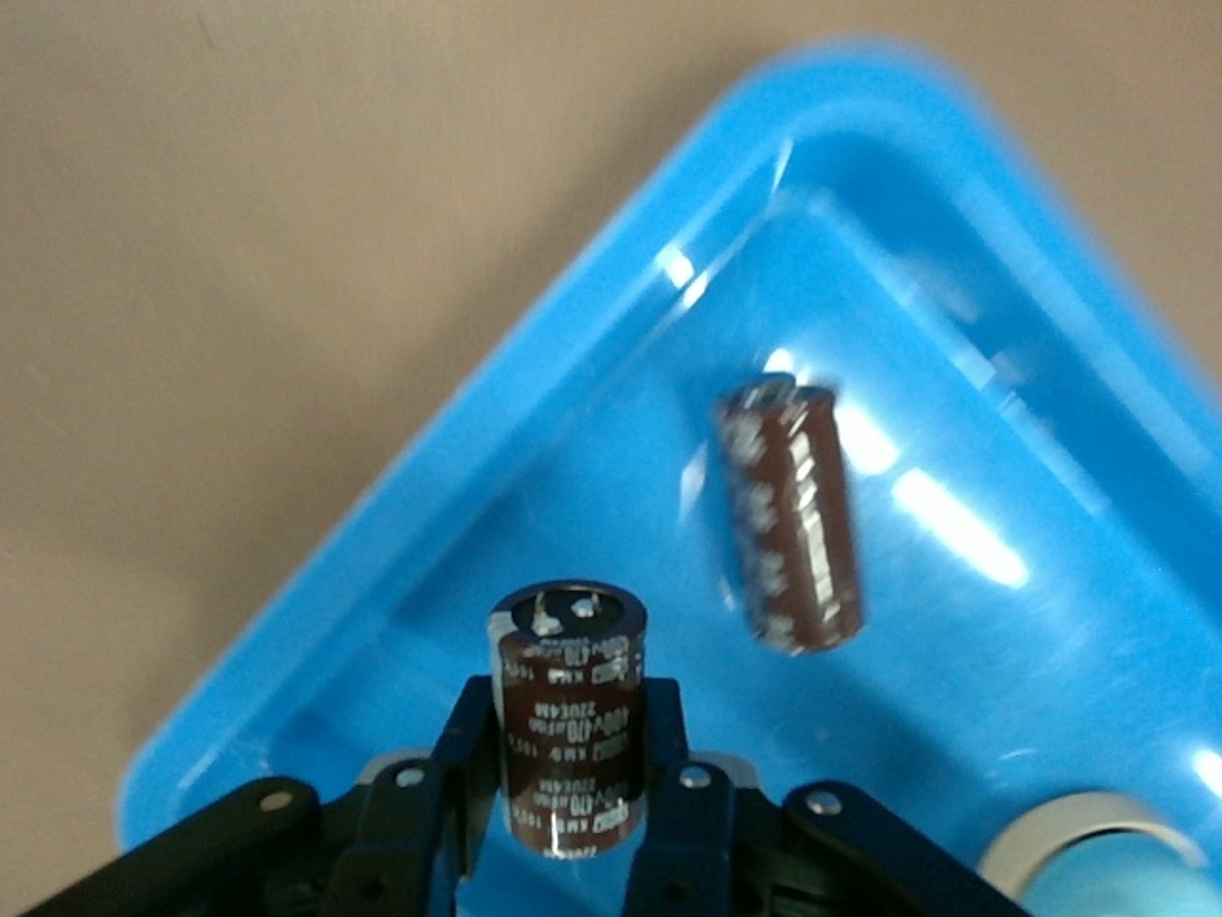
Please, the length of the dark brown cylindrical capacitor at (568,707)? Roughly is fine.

52 millimetres.

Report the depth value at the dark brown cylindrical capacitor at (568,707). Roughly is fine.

130 millimetres.

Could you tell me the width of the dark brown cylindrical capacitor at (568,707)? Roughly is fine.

27 millimetres.

